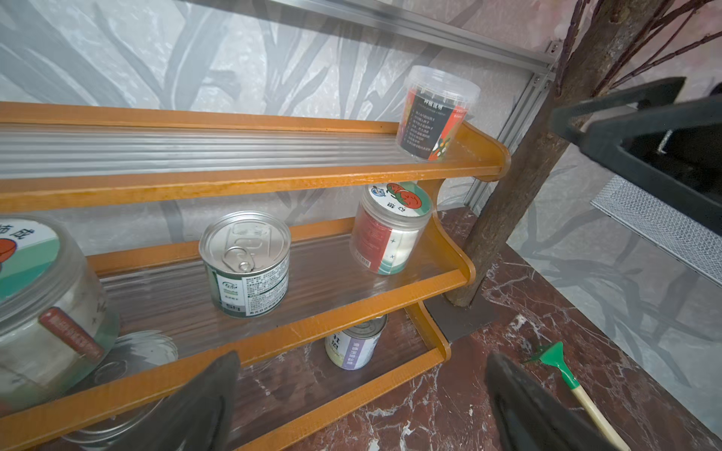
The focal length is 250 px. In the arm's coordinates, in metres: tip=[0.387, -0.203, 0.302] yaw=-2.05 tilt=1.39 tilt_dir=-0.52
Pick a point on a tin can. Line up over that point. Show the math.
Tin can: at (247, 265)
Spot straight below the gripper: below the image
Offset right in the image ≈ -0.079 m
Offset up in the image ≈ 0.102 m
Image right, in the arm's axes = (cos(yaw), sin(yaw)) = (cos(-2.05), sin(-2.05)) = (-0.461, -0.887)
Image up, in the arm's axes = (-sin(yaw), cos(yaw)) = (0.887, -0.461)
Move = offset right × image right + offset up × image up = -0.079 × (-0.461, -0.887) + 0.102 × (0.887, -0.461) = (0.127, 0.023) m
Target = tip + move = (0.387, -0.203) + (0.127, 0.023) = (0.514, -0.180) m
Length of the move = √(0.127² + 0.023²) = 0.129 m
Lined up before moving (within 0.02 m)? 0.129 ≥ 0.02, so no
